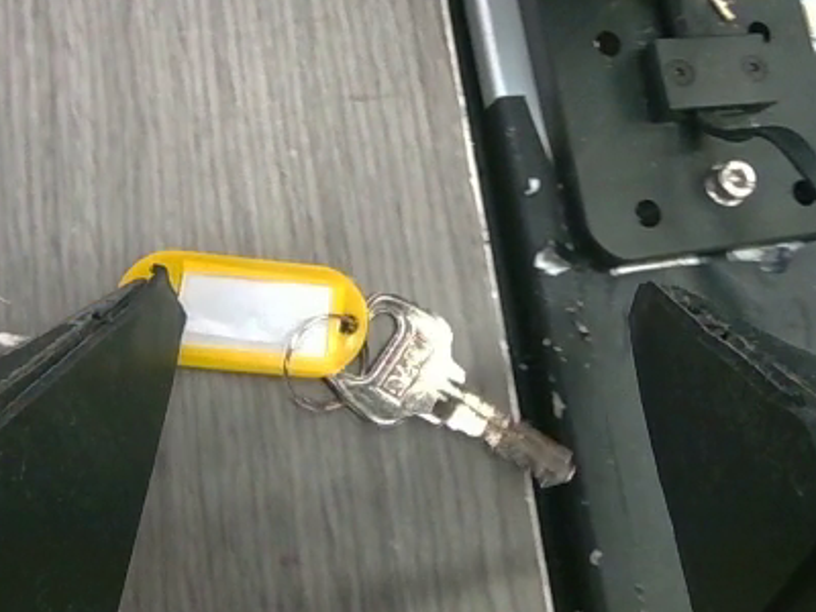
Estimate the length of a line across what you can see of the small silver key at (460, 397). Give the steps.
Physical span: about 4.5 cm
Opposite edges: (376, 355), (570, 451)
Span in the image = sqrt((570 - 376)^2 + (451 - 355)^2) = 216 px
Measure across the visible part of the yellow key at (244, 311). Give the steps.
Physical span: about 2.1 cm
Opposite edges: (238, 370), (250, 260)
Span in the image = sqrt((250 - 238)^2 + (370 - 260)^2) = 111 px
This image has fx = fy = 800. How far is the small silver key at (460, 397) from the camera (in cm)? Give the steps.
Depth = focal length * physical span / span in the image = 800 * 4.5 / 216 = 16.7 cm
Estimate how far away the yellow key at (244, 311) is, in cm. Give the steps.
Depth = focal length * physical span / span in the image = 800 * 2.1 / 111 = 15.1 cm
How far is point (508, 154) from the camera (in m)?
0.178
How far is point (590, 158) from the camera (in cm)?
17.1
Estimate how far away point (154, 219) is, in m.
0.159
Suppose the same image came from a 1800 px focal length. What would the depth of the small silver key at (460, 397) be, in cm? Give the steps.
Depth = focal length * physical span / span in the image = 1800 * 4.5 / 216 = 37.5 cm
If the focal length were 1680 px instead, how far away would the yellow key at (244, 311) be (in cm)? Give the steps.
Depth = focal length * physical span / span in the image = 1680 * 2.1 / 111 = 31.8 cm
